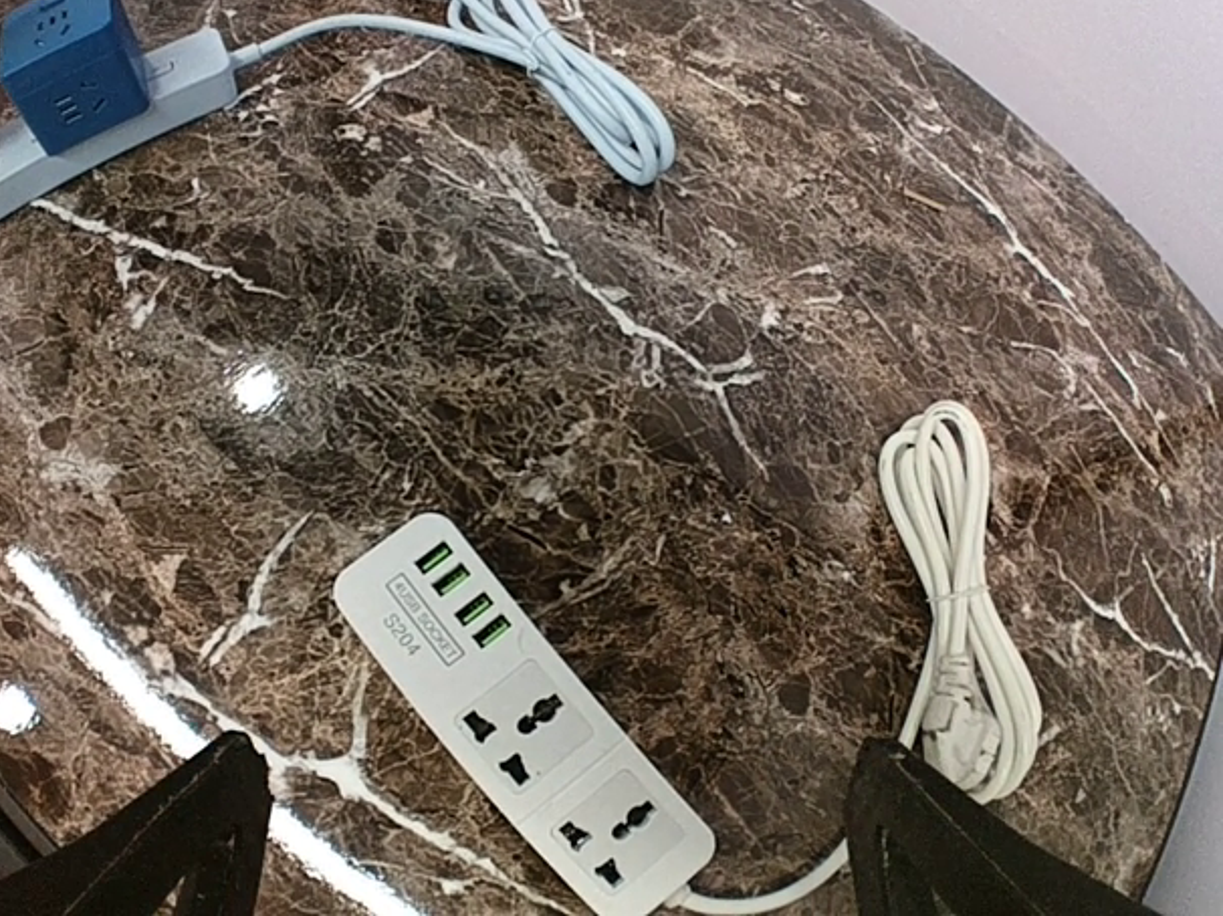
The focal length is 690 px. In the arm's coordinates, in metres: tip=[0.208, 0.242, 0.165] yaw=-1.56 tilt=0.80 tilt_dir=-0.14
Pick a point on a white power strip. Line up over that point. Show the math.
White power strip: at (533, 739)
Going straight down, the gripper lands at: (500, 724)
Error right in the picture ≈ 0.011 m
Error up in the picture ≈ -0.005 m
Picture right, in the arm's axes = (cos(yaw), sin(yaw)) = (cos(-1.56), sin(-1.56)) = (0.011, -1.000)
Picture up, in the arm's axes = (-sin(yaw), cos(yaw)) = (1.000, 0.011)
Move = error right * picture right + error up * picture up = 0.011 * (0.011, -1.000) + (-0.005) * (1.000, 0.011) = (-0.005, -0.011) m
Goal = tip + move = (0.208, 0.242) + (-0.005, -0.011) = (0.203, 0.231) m
Length of the move = sqrt((-0.005)^2 + (-0.011)^2) = 0.012 m
Lined up to begin with (within 0.02 m)? 0.012 < 0.02, so yes
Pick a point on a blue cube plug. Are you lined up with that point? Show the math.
Blue cube plug: at (73, 69)
Going straight down, the gripper lands at: (500, 724)
Error right in the picture ≈ -0.204 m
Error up in the picture ≈ 0.245 m
Picture right, in the arm's axes = (cos(yaw), sin(yaw)) = (cos(-1.56), sin(-1.56)) = (0.011, -1.000)
Picture up, in the arm's axes = (-sin(yaw), cos(yaw)) = (1.000, 0.011)
Move = error right * picture right + error up * picture up = -0.204 * (0.011, -1.000) + 0.245 * (1.000, 0.011) = (0.243, 0.207) m
Goal = tip + move = (0.208, 0.242) + (0.243, 0.207) = (0.451, 0.449) m
Length of the move = sqrt(0.243^2 + 0.207^2) = 0.319 m
Lined up (within 0.02 m)? 0.319 >= 0.02, so no
